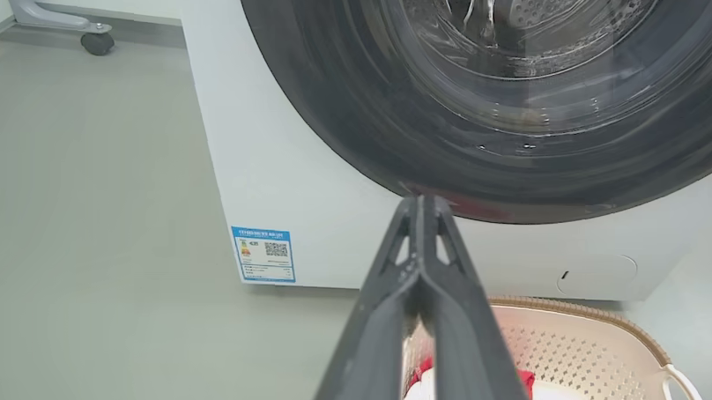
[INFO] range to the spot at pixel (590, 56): 15.1in.
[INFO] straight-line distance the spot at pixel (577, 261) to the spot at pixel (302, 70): 17.1in.
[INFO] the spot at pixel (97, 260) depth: 24.7in.
